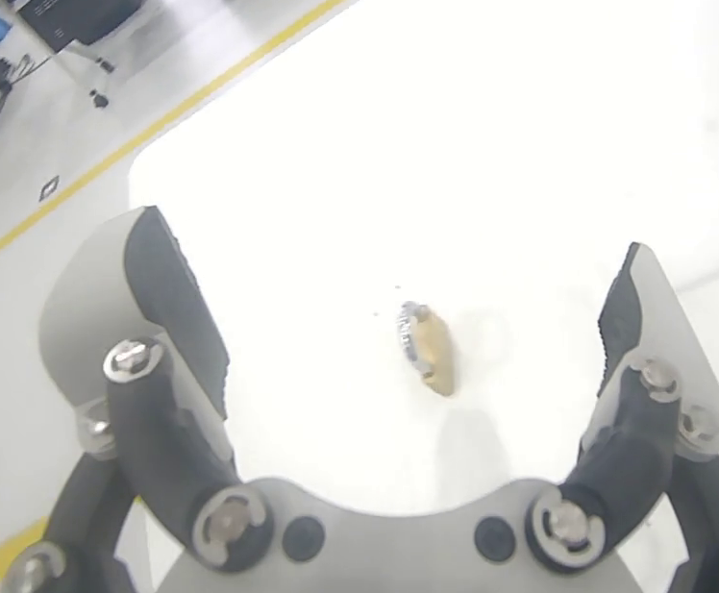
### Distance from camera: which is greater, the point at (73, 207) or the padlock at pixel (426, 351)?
the point at (73, 207)

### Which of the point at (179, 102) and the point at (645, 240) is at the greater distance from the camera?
the point at (179, 102)

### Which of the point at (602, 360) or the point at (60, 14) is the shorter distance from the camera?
the point at (602, 360)

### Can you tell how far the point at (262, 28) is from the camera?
2.00 metres

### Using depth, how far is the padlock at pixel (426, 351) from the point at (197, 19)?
2.80 metres

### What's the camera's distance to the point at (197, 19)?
2.40 metres

